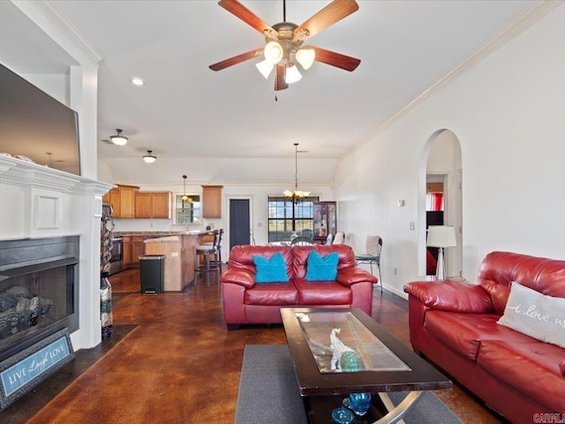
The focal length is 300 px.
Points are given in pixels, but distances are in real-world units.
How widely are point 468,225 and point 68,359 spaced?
4167 mm

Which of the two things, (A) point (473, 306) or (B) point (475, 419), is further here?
(A) point (473, 306)

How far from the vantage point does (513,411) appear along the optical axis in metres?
1.71

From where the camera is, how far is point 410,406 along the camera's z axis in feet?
4.93

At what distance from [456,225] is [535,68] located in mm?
3205

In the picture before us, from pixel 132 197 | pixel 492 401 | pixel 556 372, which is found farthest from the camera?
pixel 132 197

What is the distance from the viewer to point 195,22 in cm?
252

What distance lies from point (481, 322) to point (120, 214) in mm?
8460

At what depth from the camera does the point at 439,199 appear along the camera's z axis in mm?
6897

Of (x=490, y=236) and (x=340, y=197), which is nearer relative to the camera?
(x=490, y=236)

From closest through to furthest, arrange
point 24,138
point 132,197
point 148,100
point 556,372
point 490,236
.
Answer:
point 556,372, point 24,138, point 490,236, point 148,100, point 132,197

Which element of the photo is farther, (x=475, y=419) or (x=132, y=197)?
(x=132, y=197)

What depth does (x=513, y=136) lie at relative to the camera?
2.82 metres

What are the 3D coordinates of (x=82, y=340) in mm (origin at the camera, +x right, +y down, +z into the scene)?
(-1948, 1249, 2831)

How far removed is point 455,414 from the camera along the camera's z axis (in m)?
1.93

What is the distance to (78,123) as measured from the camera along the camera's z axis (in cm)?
278

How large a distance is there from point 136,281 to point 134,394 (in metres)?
4.45

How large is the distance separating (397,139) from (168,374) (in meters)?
4.55

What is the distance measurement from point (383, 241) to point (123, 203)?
6900mm

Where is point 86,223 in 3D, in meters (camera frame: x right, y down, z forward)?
(-1.92, 0.12, 2.84)

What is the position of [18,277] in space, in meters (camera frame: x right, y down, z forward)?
(-2.01, 0.50, 2.19)

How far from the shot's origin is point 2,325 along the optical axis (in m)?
2.04

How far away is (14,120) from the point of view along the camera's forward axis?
214 cm
